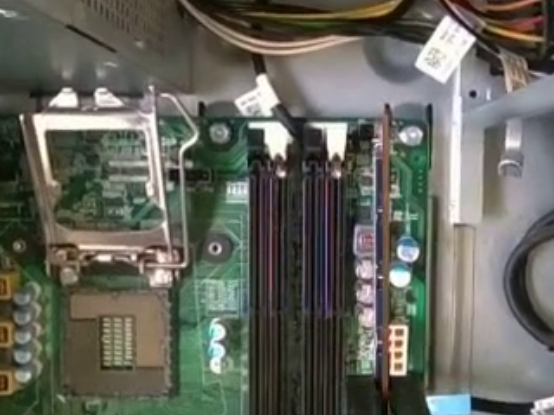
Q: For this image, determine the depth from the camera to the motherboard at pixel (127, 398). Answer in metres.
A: It's roughly 0.268 metres from the lens.
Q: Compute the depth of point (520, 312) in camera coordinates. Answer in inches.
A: Its depth is about 10.3 inches.
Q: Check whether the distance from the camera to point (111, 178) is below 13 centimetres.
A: No
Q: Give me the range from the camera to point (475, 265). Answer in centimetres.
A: Looks like 27.0 centimetres.
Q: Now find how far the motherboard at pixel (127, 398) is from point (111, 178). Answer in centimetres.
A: I'd say 8.5 centimetres.
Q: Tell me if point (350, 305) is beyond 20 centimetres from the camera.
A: Yes
